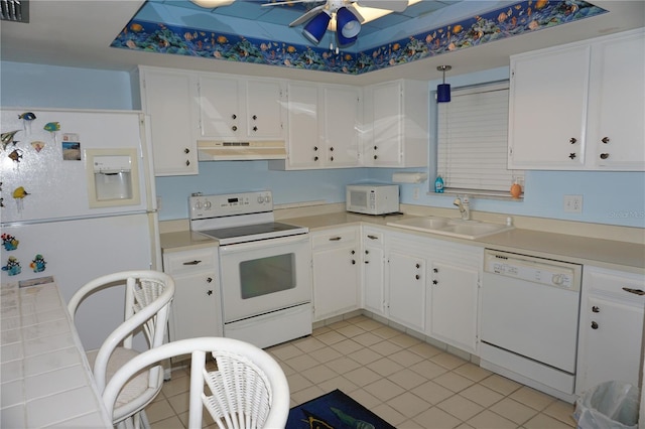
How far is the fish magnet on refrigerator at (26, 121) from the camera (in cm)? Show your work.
Endpoints: (28, 111), (28, 132)
Real span: about 12.0 cm
Span in the image = 132 - 111 = 21 px
Focal length: about 440 px
Distance = focal length * real span / span in the image = 440 * 12.0 / 21 = 251.4 cm
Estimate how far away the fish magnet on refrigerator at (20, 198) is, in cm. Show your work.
Endpoints: (24, 188), (17, 210)
Real span: about 13.3 cm
Span in the image = sqrt((24 - 17)^2 + (210 - 188)^2) = 23 px
Distance = focal length * real span / span in the image = 440 * 13.3 / 23 = 254.4 cm
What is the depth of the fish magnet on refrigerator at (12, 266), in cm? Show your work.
Endpoints: (18, 260), (7, 275)
Real span: about 10.2 cm
Span in the image = sqrt((18 - 7)^2 + (275 - 260)^2) = 19 px
Distance = focal length * real span / span in the image = 440 * 10.2 / 19 = 236.2 cm
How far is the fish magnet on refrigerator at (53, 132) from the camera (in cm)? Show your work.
Endpoints: (54, 121), (54, 143)
Real span: about 12.7 cm
Span in the image = 143 - 121 = 22 px
Distance = focal length * real span / span in the image = 440 * 12.7 / 22 = 254.0 cm
